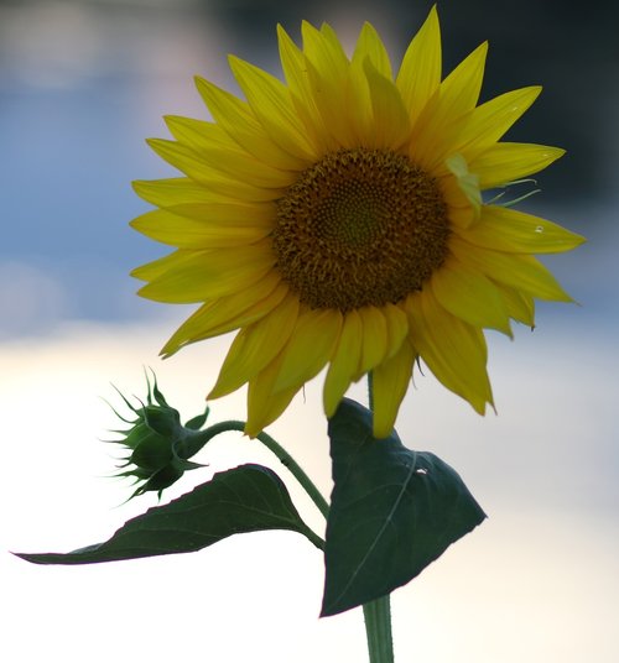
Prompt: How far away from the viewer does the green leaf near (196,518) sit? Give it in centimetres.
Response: 58.2 centimetres

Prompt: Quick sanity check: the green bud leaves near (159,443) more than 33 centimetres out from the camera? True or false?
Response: True

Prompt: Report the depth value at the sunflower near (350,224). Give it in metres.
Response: 0.585 metres

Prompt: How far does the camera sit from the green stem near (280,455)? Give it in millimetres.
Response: 573 millimetres

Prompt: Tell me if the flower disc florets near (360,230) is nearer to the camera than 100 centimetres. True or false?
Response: True

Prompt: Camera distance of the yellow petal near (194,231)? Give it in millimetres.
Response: 576 millimetres

